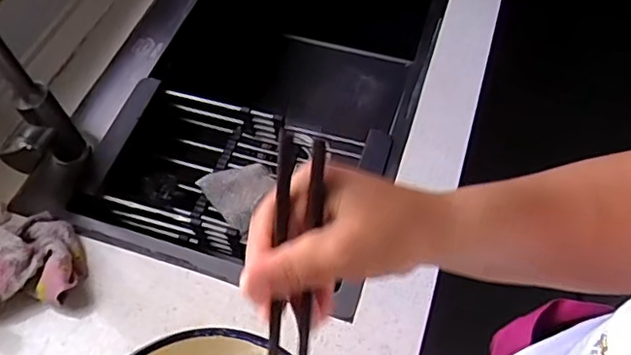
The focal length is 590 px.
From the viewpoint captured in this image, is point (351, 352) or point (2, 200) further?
point (2, 200)

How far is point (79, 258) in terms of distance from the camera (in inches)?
28.58

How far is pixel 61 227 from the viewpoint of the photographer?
732mm

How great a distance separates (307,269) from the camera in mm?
317

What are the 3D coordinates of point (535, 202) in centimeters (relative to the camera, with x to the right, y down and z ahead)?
(13.7, 1.5, 36.8)

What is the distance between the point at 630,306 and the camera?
0.297 meters

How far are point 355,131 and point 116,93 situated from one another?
1.502ft

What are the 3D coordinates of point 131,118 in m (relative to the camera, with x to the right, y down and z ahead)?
(-0.269, -0.087, 0.851)

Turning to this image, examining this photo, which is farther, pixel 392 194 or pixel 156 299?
pixel 156 299

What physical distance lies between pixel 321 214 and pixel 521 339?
12.40 inches

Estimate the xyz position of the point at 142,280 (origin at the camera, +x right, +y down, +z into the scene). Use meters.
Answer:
(-0.209, 0.123, 0.719)

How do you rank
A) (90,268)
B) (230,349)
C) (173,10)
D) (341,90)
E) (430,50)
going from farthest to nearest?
(341,90), (173,10), (430,50), (90,268), (230,349)

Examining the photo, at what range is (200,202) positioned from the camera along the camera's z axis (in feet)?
2.852

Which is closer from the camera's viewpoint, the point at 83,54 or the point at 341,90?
the point at 83,54

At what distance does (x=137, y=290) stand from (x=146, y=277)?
0.057ft

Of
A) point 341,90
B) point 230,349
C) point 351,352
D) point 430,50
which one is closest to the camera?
point 230,349

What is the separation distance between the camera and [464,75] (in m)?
0.899

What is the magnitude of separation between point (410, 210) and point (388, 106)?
0.836 meters

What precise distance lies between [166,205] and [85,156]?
13.1 centimetres

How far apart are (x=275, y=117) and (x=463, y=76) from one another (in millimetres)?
299

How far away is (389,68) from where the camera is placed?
118.8 centimetres

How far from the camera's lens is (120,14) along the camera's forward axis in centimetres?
100.4

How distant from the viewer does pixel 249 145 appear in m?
0.924
